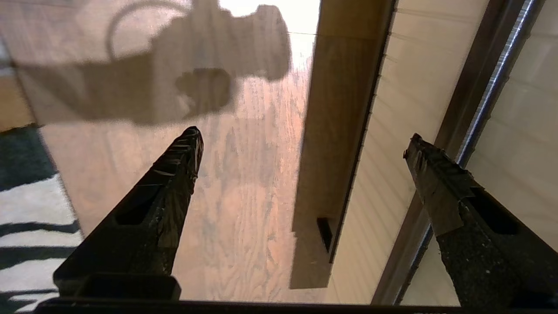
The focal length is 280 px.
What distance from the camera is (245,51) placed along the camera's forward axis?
383 millimetres

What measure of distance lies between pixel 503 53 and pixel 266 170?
379mm

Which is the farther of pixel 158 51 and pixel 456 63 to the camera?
pixel 158 51

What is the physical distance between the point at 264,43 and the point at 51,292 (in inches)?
25.04

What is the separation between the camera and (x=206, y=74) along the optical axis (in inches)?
15.45

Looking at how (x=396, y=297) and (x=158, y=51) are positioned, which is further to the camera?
(x=158, y=51)

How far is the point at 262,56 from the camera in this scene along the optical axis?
38.8 centimetres

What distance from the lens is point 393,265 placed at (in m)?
0.227

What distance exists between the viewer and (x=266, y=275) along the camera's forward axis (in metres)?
0.623

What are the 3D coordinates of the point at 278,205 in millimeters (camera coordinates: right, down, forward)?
(-2, 88, 527)

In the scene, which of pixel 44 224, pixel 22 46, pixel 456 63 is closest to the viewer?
pixel 456 63

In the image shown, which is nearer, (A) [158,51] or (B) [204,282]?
(A) [158,51]

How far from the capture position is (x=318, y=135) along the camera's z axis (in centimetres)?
46.1

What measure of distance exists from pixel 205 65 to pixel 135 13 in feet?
0.330

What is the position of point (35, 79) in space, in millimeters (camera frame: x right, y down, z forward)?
(-323, -103, 370)

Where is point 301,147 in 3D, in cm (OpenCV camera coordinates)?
(3.5, -1.7, 46.8)

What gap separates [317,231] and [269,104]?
0.289 metres

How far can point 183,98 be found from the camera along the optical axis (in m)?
0.406

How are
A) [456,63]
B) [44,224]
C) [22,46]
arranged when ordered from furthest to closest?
1. [44,224]
2. [22,46]
3. [456,63]

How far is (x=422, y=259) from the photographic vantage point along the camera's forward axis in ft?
0.689

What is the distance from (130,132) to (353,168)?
329 mm

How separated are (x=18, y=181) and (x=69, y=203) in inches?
2.96

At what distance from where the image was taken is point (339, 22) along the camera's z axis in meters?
0.375
